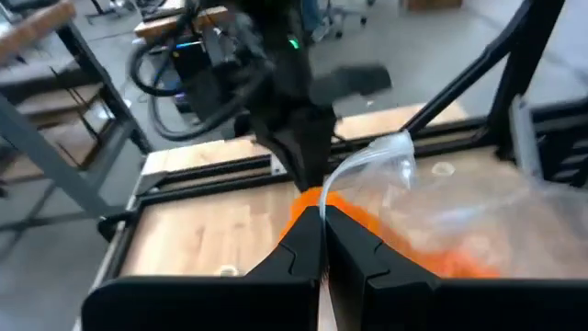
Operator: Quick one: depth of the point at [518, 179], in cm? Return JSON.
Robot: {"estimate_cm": 51.8}
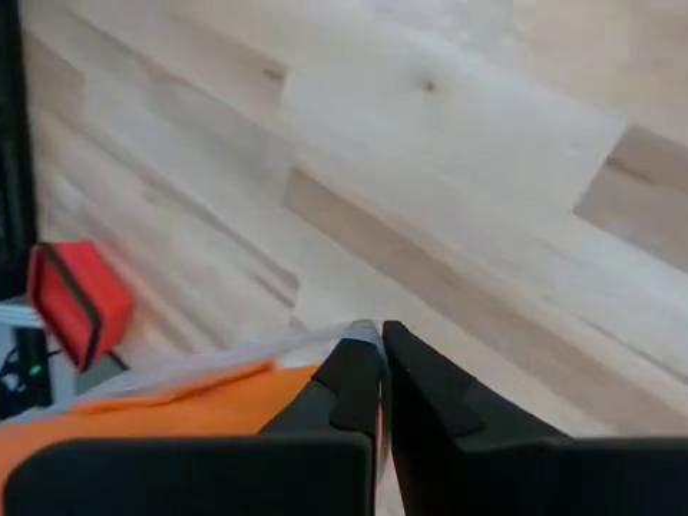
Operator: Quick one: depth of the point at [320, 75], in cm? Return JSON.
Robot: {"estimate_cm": 26.8}
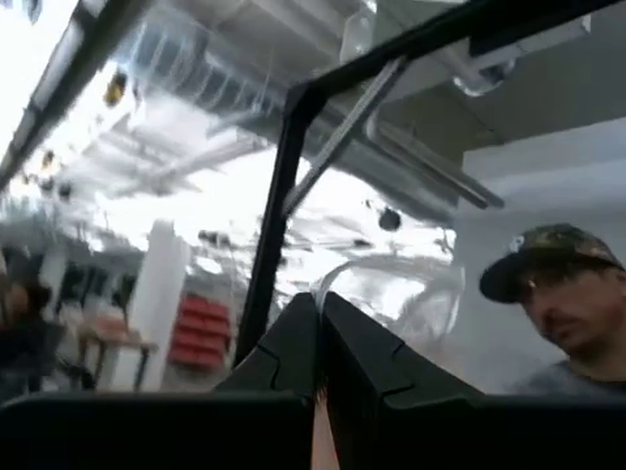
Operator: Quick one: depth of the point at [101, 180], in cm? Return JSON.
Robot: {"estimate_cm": 458.0}
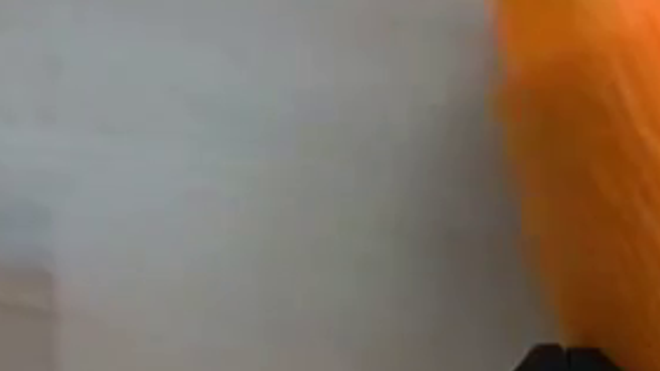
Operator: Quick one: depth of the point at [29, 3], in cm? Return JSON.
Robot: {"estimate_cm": 14.3}
